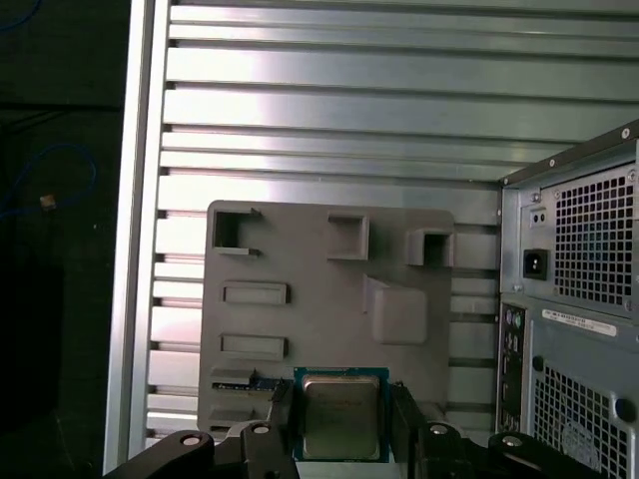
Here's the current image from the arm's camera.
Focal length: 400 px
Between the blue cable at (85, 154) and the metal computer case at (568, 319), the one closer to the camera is the metal computer case.
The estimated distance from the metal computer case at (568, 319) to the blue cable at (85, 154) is 137.8 centimeters.
